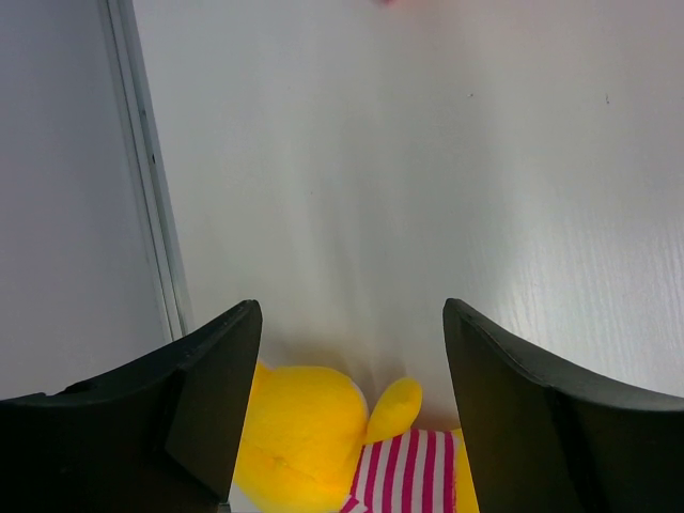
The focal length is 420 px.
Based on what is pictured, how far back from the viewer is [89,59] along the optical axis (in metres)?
0.409

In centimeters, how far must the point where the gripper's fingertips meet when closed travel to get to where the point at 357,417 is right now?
15.4

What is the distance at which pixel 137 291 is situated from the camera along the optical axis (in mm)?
422

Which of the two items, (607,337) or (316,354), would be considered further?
(316,354)

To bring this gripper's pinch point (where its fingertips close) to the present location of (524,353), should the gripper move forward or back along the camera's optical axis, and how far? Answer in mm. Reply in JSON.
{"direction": "back", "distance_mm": 56}

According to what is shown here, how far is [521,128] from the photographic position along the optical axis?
0.285 m

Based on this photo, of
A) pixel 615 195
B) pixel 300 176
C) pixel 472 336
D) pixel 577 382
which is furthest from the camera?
pixel 300 176

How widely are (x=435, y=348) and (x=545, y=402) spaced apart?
24.7cm

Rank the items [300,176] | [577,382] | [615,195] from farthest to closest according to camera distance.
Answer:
[300,176], [615,195], [577,382]

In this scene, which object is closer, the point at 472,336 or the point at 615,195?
the point at 472,336

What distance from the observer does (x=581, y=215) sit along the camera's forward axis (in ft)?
0.908

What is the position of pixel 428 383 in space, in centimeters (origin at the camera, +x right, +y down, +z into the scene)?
(6.1, 9.5, 31.4)

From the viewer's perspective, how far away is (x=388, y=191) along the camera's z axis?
31.6 cm

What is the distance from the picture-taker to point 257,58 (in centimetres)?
34.4

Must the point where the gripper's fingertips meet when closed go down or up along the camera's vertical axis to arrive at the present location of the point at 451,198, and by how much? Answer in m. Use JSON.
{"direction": "up", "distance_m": 0.062}

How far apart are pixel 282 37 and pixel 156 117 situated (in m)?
0.139

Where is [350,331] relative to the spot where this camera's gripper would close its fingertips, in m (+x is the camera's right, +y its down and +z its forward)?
(0.001, 0.040, 0.183)

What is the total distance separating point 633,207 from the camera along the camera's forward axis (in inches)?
10.53

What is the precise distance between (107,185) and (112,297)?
0.363 ft

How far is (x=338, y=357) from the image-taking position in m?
0.336

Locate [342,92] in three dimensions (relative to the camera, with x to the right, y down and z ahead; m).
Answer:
(-0.004, -0.128, 0.323)

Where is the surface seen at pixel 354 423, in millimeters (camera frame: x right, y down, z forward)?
(4, 109, 273)

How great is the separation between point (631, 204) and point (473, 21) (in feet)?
0.536

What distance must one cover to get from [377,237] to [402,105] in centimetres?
10.0

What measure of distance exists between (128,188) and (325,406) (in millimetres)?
316

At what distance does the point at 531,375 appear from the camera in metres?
0.080

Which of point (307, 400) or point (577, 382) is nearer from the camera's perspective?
point (577, 382)
